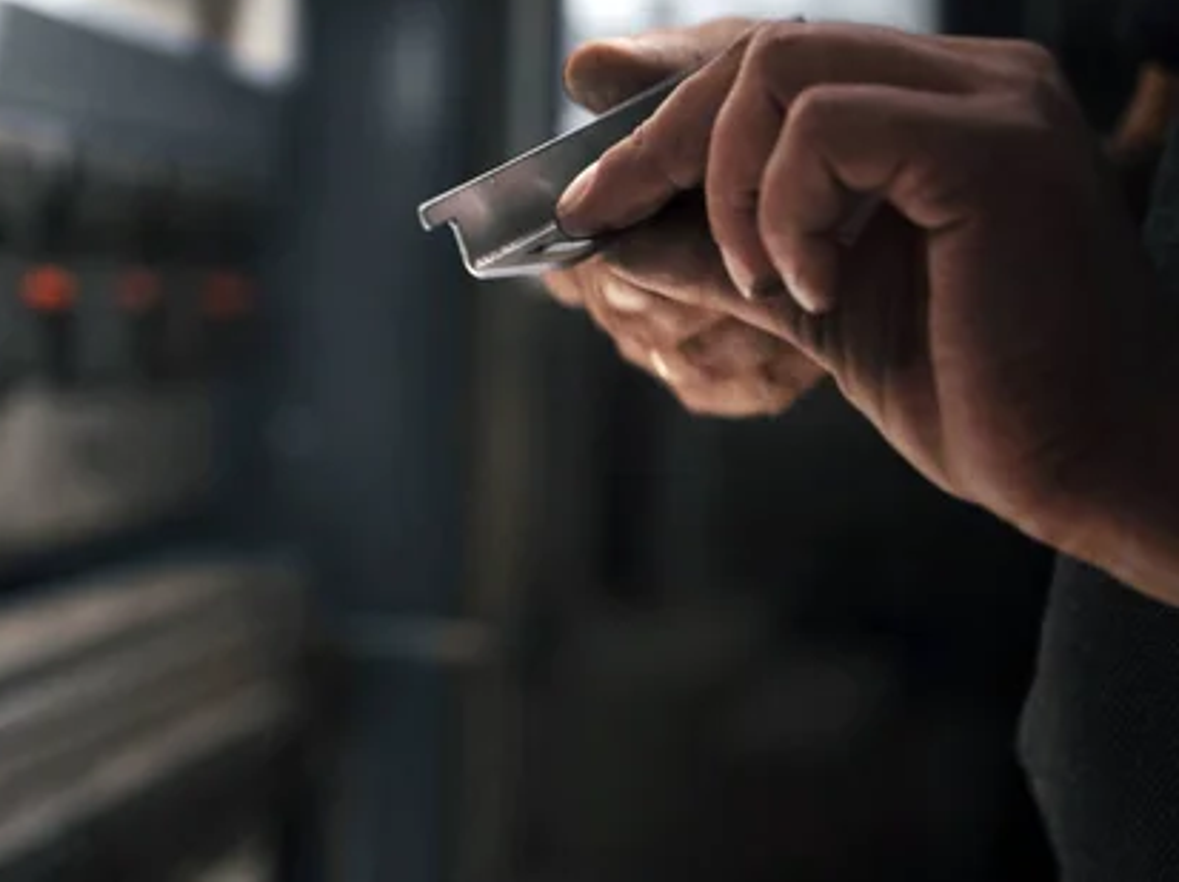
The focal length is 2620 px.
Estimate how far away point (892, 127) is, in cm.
45.6
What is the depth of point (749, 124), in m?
0.469
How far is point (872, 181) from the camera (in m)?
0.460
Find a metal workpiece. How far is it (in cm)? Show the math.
Pixel: (532, 198)
Edge pixels: (463, 255), (683, 75)
Apparent size = √((683 - 463)² + (255 - 75)²) = 284 px
True size ≈ 5.5 cm
Distance = focal length · true size / apparent size = 2620 · 5.5 / 284 = 50.7 cm
